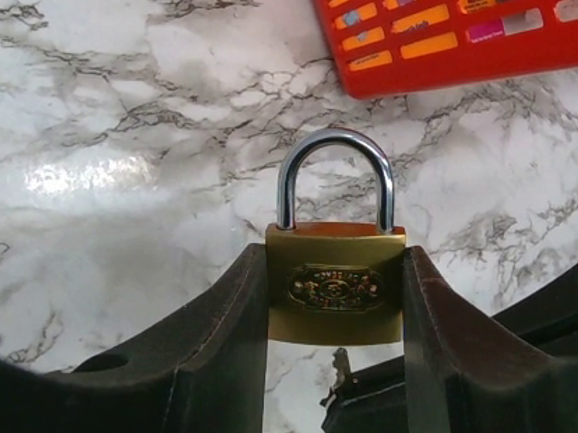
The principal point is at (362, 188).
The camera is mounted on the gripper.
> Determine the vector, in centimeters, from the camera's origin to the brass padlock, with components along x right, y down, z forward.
(-0.7, 2.2, 14.1)
